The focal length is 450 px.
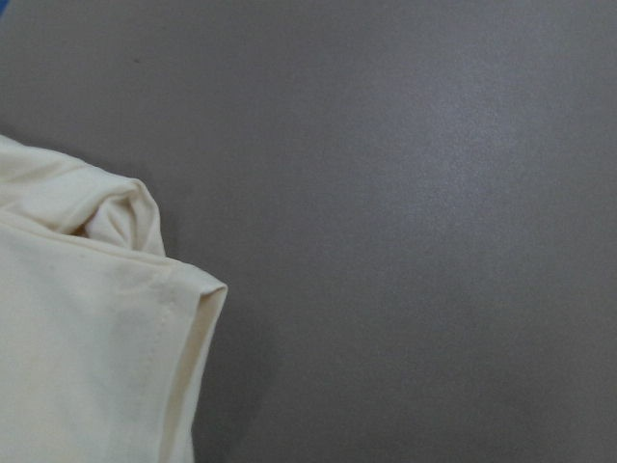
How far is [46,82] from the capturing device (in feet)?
0.683

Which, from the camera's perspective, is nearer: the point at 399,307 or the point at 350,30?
the point at 399,307

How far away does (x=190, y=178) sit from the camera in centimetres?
20.3

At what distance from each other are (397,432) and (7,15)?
0.863 ft

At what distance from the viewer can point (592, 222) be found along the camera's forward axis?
0.677 ft

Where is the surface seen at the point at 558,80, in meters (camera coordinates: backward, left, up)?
(-0.220, -0.123, 0.074)

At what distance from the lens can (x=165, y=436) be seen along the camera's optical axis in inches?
6.88

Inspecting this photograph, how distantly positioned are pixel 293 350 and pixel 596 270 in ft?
0.464

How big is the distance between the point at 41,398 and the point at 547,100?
26.2 centimetres

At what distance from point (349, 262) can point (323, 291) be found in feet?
0.057

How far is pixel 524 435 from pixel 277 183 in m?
0.151

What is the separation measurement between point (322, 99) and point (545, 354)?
0.152 meters

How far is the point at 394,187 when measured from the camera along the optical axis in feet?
0.674

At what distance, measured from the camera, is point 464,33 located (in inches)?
8.78

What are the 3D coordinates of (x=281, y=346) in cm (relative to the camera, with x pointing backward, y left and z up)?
(-18.9, 1.2, -4.9)

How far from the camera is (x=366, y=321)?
0.193m

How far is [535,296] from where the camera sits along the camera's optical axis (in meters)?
0.198

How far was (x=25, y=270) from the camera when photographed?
18.1 centimetres

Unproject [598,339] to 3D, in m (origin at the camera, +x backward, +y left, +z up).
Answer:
(-0.196, -0.127, -0.048)

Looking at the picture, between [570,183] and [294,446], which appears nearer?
[294,446]

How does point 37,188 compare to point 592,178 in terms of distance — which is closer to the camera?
point 37,188
